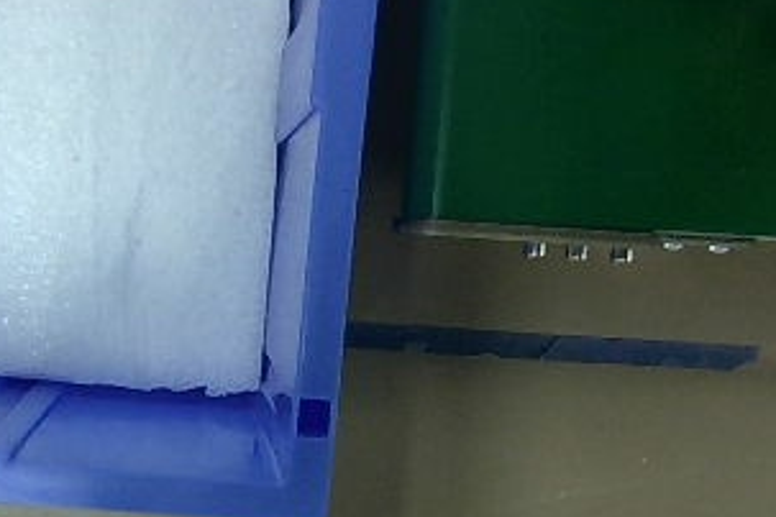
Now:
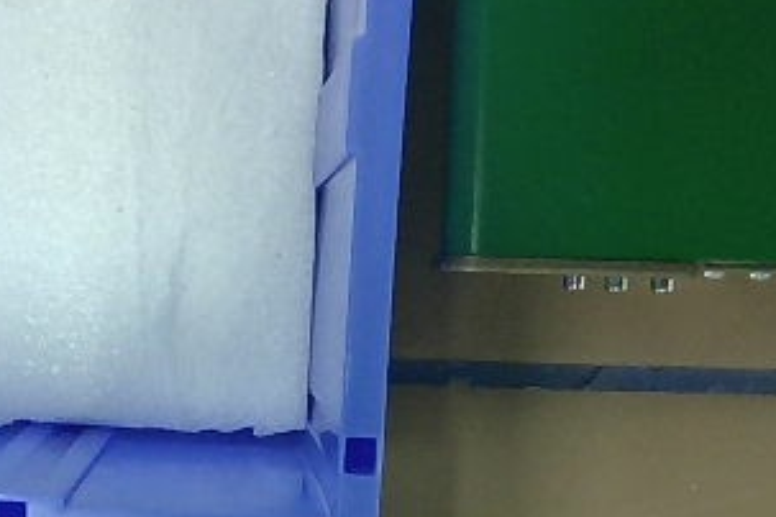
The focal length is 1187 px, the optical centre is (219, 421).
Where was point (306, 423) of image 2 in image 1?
[260, 384]
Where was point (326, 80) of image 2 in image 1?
[291, 33]
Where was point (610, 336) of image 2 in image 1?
[568, 306]
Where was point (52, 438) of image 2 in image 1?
[0, 393]
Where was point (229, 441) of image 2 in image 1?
[181, 400]
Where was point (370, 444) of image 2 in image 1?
[324, 406]
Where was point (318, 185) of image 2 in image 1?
[280, 141]
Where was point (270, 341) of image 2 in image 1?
[226, 300]
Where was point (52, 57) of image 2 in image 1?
out of view
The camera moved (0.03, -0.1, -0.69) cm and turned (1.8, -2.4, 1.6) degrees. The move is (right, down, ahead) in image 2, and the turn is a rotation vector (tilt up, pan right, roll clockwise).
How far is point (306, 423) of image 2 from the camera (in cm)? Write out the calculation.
In image 1: (260, 384)
Lens distortion: small
With the camera's turn undone = (260, 384) rotated by (-1.8, 2.4, -1.6) degrees = (309, 419)
Parallax in y = 419 − 423 = -4 px, too small to triangulate
Depth by eye ≈ 42.7 cm
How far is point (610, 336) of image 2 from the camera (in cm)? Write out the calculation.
In image 1: (568, 306)
Lens distortion: small
With the camera's turn undone = (568, 306) rotated by (-1.8, 2.4, -1.6) degrees = (619, 332)
Parallax in x = 619 − 610 = 9 px, too small to triangulate
Depth by eye ≈ 45.5 cm
